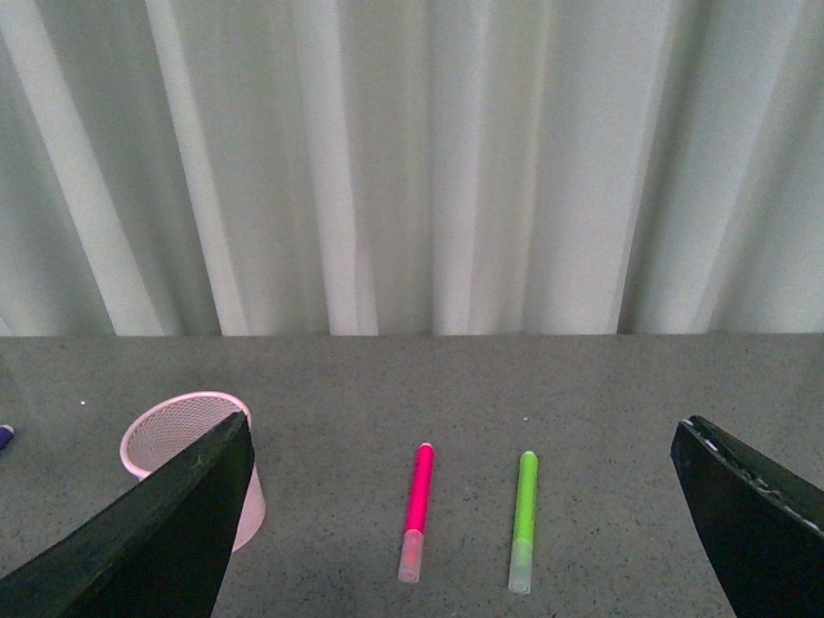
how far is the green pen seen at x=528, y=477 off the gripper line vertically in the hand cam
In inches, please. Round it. down: 11
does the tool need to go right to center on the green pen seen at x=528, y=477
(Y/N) Y
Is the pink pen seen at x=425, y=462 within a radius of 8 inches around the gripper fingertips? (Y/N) N
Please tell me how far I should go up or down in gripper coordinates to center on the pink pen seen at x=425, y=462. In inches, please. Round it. down: 11
